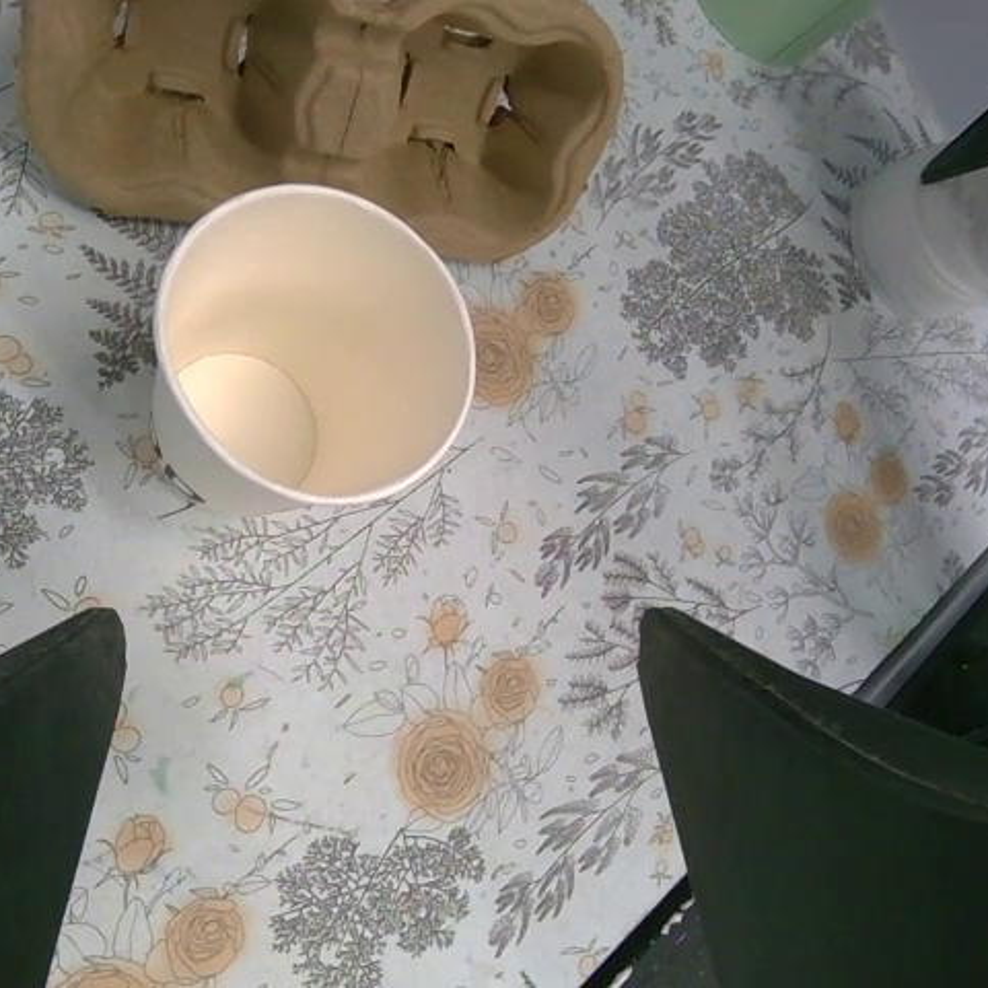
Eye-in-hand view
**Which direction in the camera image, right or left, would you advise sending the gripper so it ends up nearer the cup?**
right

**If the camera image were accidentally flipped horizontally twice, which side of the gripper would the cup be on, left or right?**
right

